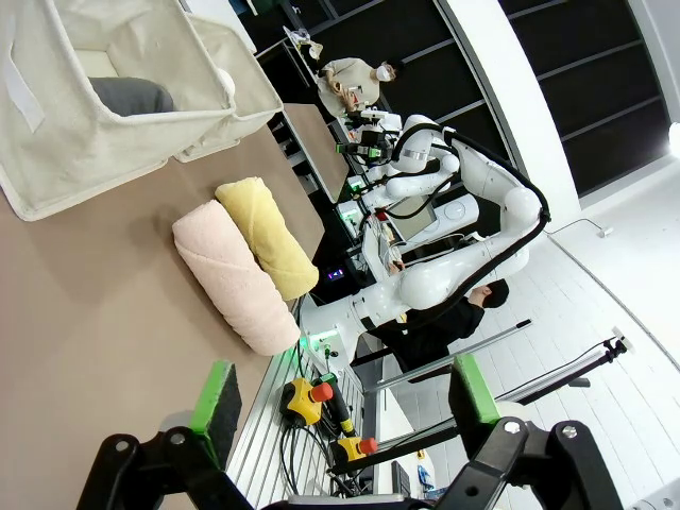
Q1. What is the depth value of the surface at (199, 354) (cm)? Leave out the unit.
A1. 41.1

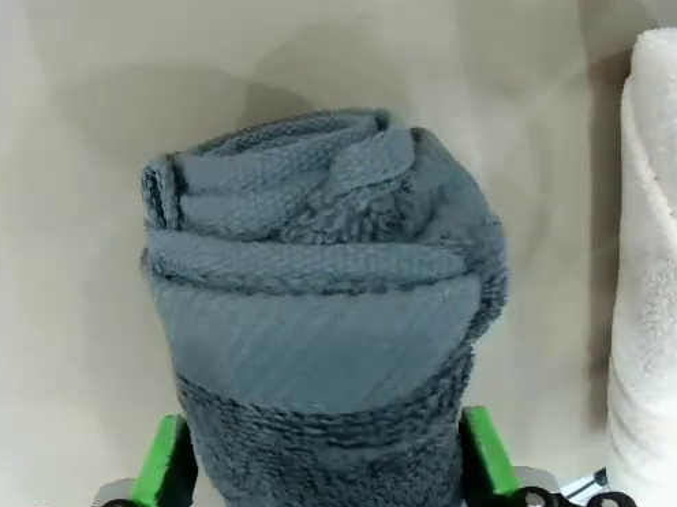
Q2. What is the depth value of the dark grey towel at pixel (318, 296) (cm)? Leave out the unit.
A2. 8.5

